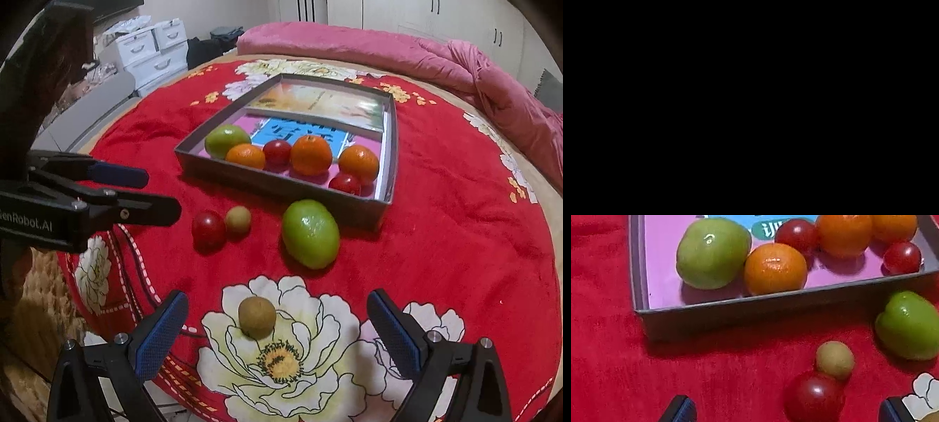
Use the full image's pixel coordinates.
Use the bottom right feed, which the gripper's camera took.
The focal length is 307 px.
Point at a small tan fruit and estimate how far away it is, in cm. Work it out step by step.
Location: (835, 360)
Edges: (816, 352), (854, 367)
Span in pixels = √((854 - 816)² + (367 - 352)²) = 41 px
Real span ≈ 2.5 cm
Depth = focal length × real span / span in pixels = 307 × 2.5 / 41 = 18.7 cm
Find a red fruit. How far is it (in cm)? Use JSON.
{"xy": [814, 402], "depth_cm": 16.1}
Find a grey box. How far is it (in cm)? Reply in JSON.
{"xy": [796, 305], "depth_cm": 18.0}
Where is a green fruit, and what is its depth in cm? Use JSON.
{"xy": [712, 252], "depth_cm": 16.1}
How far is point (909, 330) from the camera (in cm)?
18.5
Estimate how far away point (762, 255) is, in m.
0.17
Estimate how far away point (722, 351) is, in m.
0.18
